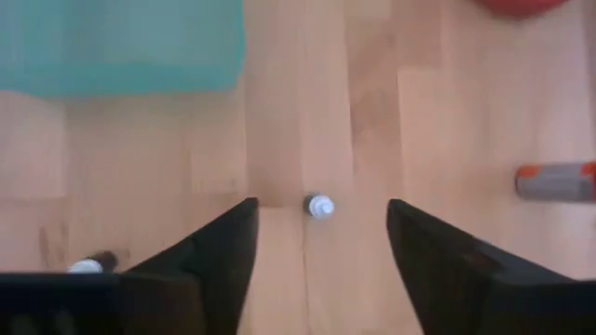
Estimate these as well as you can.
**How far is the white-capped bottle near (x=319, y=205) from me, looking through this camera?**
233 mm

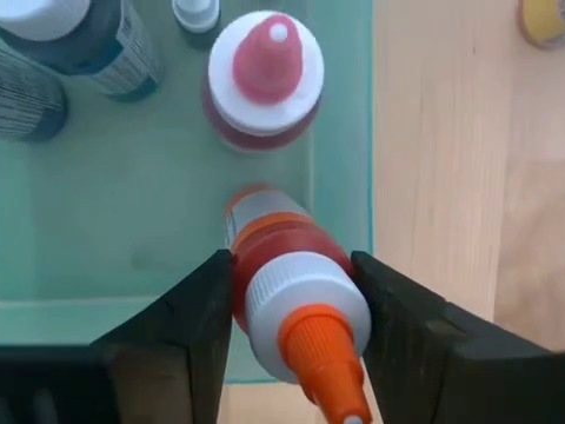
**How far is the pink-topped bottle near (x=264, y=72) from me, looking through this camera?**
86 mm

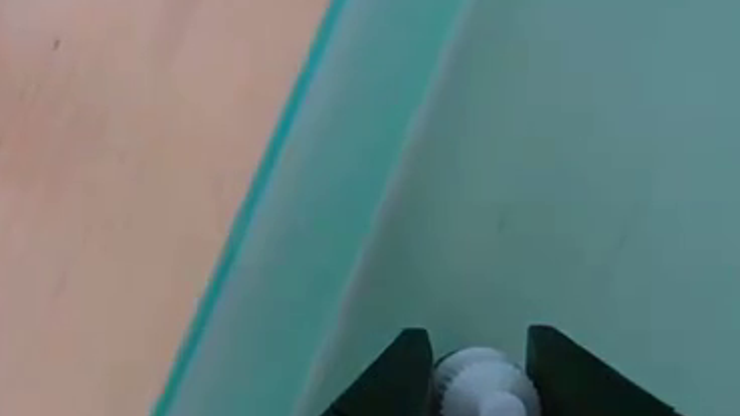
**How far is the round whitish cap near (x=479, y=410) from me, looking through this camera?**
83 mm

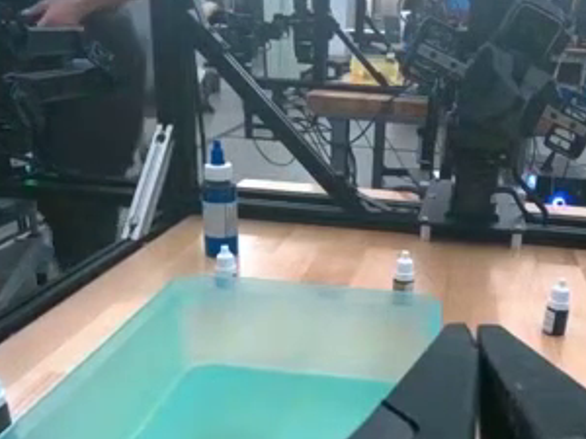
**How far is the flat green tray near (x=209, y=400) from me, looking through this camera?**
428 mm

